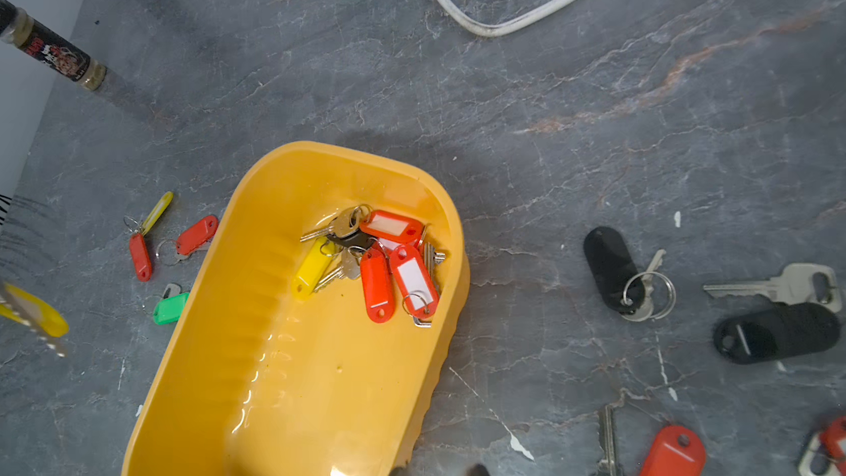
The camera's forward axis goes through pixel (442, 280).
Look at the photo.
Query: Locate the labelled red tag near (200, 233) relative to the gripper fingertips. Express the answer as x, y, z in m on the camera axes x right, y down, z forward.
Result: (-0.223, -0.090, 0.223)
Query: Give the yellow-tagged key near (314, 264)'s location relative to the fingertip point as (x, y, z) in m; axes follow the camera with x right, y down, z forward.
Result: (-0.095, -0.061, 0.165)
